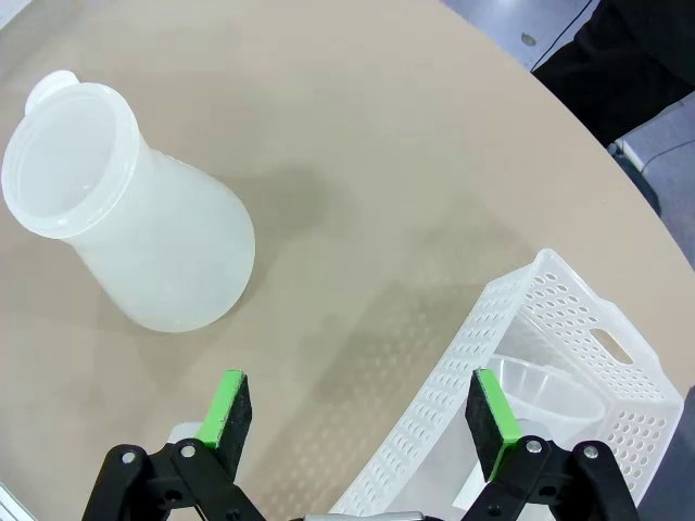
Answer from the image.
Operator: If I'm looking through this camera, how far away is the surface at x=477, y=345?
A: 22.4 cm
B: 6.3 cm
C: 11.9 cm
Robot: A: 22.4 cm
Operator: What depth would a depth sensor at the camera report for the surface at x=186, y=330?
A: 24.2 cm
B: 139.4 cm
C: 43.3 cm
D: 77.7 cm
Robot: A: 24.2 cm
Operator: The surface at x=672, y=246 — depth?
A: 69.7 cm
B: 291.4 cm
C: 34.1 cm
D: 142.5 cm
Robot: C: 34.1 cm
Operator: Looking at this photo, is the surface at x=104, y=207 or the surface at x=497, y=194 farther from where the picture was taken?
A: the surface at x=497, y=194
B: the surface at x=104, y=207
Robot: A: the surface at x=497, y=194
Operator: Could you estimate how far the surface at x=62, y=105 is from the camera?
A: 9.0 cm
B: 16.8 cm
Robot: A: 9.0 cm
